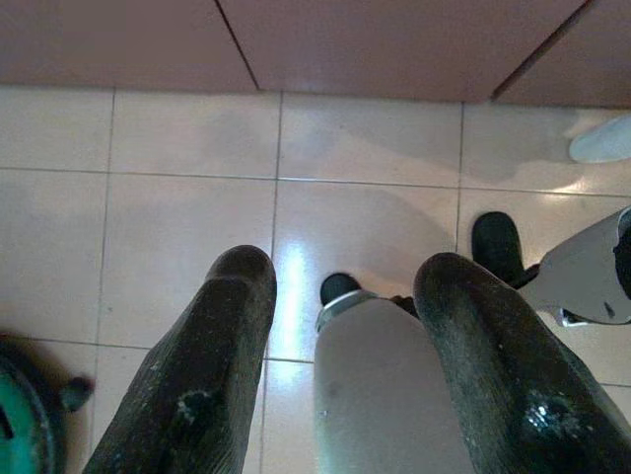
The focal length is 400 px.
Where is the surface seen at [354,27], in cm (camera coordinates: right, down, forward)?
(4.0, -22.9, 42.7)

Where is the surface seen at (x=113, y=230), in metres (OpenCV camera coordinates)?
(-0.348, -0.013, 0.671)

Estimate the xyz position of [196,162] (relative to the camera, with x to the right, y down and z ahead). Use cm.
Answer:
(-20.4, -12.7, 66.2)

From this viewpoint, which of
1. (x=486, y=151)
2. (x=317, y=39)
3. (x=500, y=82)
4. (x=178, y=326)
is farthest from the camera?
(x=486, y=151)

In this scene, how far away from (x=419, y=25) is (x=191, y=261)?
18.81 inches

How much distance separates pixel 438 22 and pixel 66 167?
624mm

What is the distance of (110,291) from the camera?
0.661 meters

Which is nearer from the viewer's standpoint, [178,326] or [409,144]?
[178,326]

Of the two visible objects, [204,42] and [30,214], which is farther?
[30,214]

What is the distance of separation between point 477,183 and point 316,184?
256mm

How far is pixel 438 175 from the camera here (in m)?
0.628

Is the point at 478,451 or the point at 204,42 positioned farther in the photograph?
the point at 204,42

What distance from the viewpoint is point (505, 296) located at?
0.241ft

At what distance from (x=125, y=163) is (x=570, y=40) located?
25.77 inches

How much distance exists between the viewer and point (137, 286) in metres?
0.657

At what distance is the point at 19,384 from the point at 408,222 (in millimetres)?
623

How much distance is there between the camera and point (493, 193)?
2.037 feet

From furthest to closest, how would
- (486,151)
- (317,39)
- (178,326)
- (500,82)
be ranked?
(486,151) → (500,82) → (317,39) → (178,326)

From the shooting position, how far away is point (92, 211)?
67.3 centimetres

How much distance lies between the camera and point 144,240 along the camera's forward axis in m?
0.666

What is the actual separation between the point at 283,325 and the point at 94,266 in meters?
0.338

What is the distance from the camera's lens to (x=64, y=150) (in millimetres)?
673

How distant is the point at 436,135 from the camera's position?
0.628 metres
